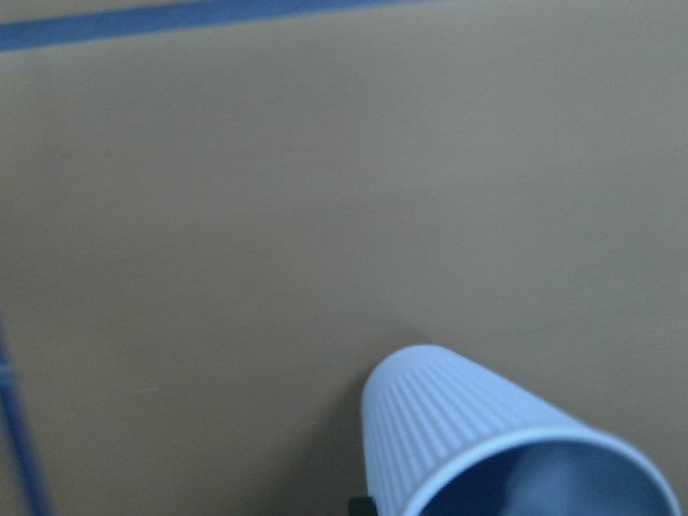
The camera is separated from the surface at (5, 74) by 20.3 cm.
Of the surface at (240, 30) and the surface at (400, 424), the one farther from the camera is the surface at (240, 30).
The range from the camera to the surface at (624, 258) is 26.1 cm.
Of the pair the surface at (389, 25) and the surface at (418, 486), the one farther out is the surface at (389, 25).
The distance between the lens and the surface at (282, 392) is 24.9 cm.
